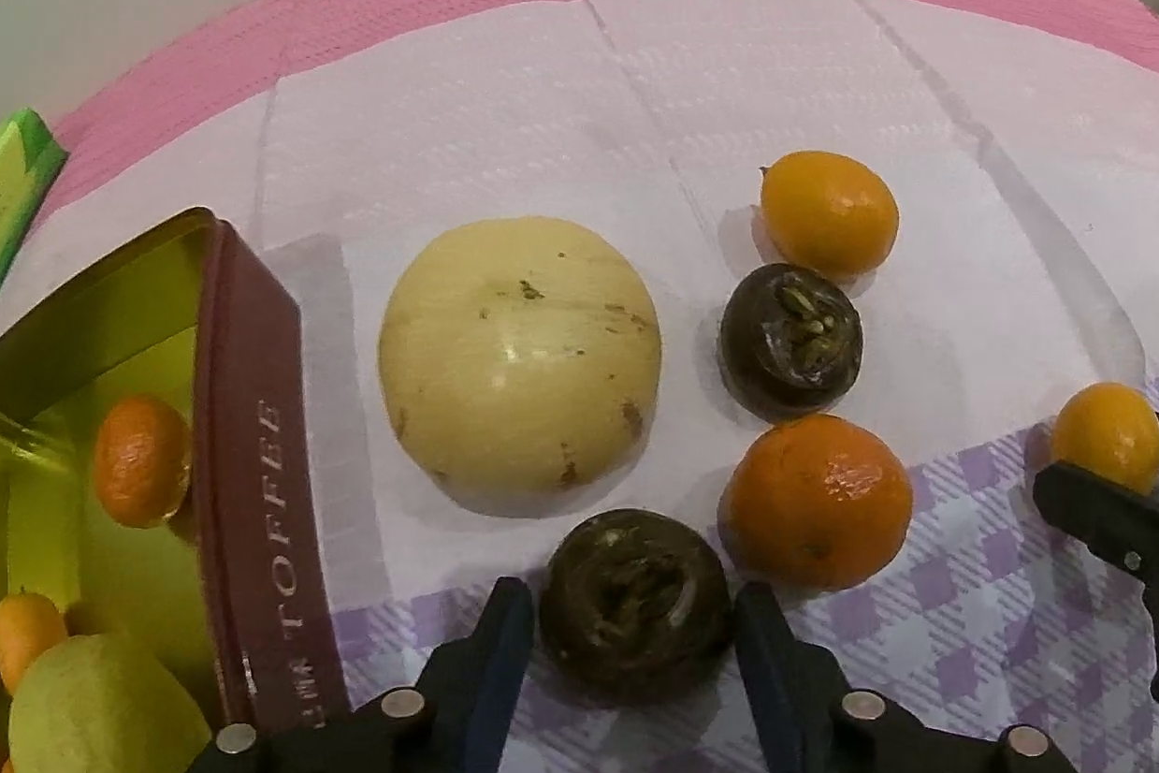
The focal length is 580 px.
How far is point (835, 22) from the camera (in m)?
0.210
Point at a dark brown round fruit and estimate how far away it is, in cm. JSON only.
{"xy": [635, 606], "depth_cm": 11.1}
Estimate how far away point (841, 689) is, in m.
0.080
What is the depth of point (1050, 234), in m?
0.173
